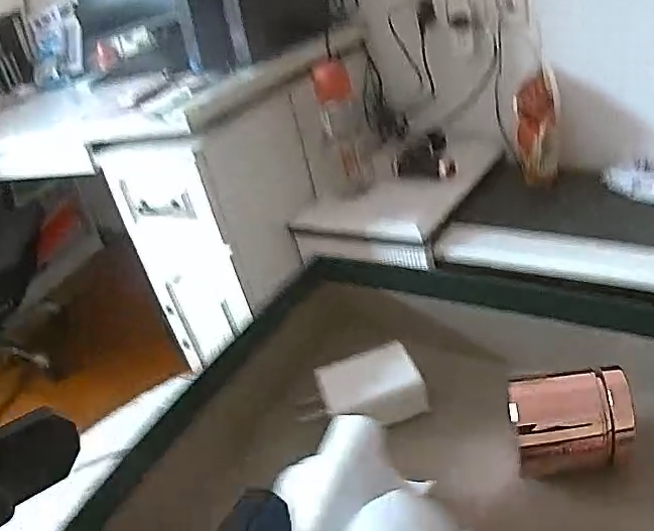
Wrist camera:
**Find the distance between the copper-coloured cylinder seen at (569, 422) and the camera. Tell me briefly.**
Approximately 9.3 in.

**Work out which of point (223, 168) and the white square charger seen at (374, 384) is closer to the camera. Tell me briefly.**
The closer one is the white square charger seen at (374, 384).

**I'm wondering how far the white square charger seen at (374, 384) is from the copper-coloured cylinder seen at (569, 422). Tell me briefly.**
That's roughly 4.1 in.

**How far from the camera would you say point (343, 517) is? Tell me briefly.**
Somewhere near 8.6 in.

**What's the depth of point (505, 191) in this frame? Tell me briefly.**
It's about 45.9 in away.

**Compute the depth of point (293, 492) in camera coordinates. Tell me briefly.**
About 9.8 in from the camera.

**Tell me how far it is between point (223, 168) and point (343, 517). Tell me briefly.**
I get 35.2 in.

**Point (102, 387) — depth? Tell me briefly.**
Around 66.4 in.

